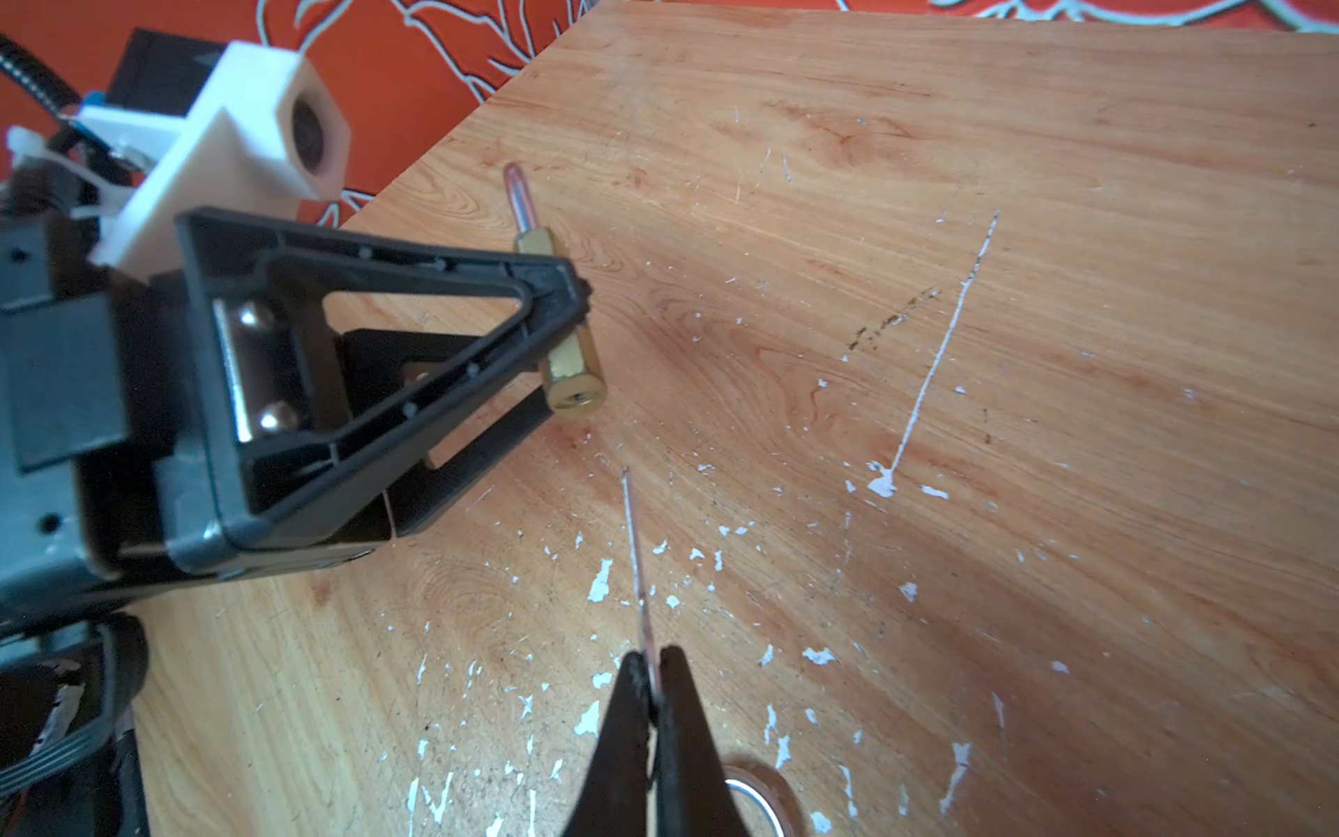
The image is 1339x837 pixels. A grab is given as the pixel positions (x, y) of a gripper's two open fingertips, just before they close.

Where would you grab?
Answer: [[616, 476], [657, 648]]

